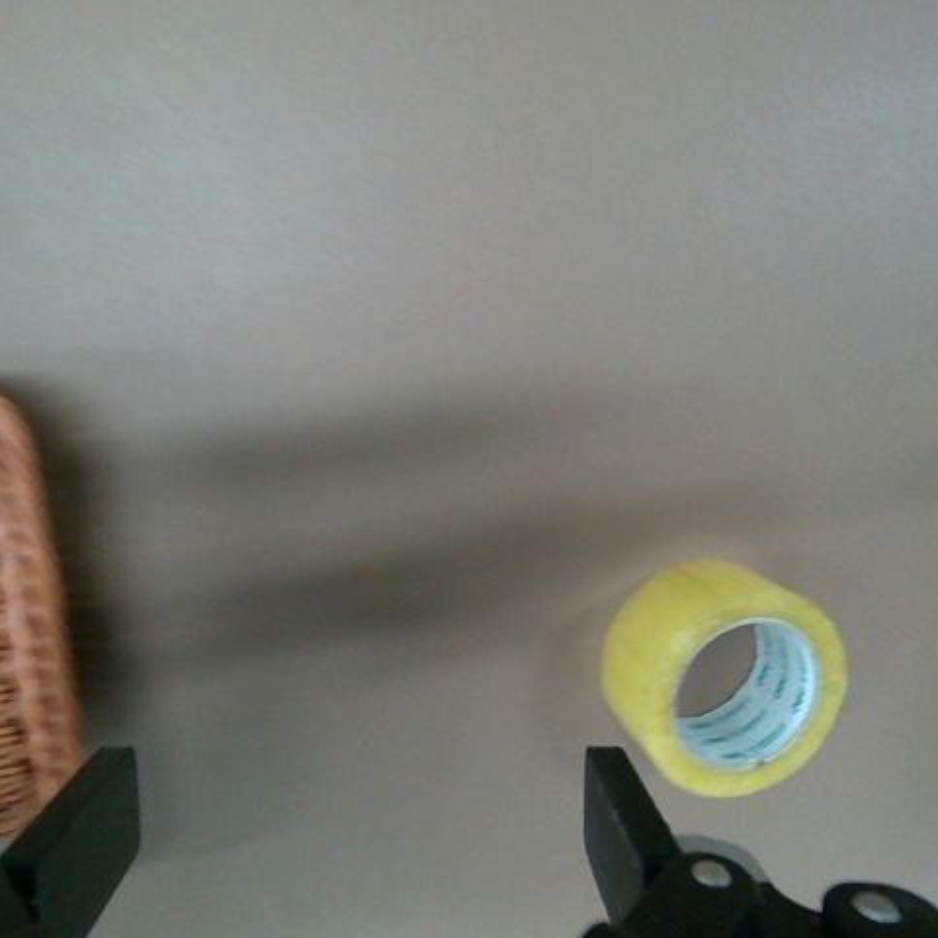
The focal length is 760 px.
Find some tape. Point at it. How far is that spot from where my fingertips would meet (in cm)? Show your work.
Where the fingertips would meet: pixel (363, 763), depth ≈ 16.4 cm
Tape: pixel (731, 751), depth ≈ 38.4 cm
Ahead = object depth − fingertip depth = 38.4 − 16.4 = 22.0 cm
Right of the fingertips ≈ 17.4 cm
Down from the fingertips ≈ 7.7 cm
Straight-line distance = √(ahead² + right² + down²) = √(22.0² + 17.4² + 7.7²) = 29.1 cm
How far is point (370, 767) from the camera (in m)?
0.38
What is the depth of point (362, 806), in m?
0.39
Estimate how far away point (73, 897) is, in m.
0.12
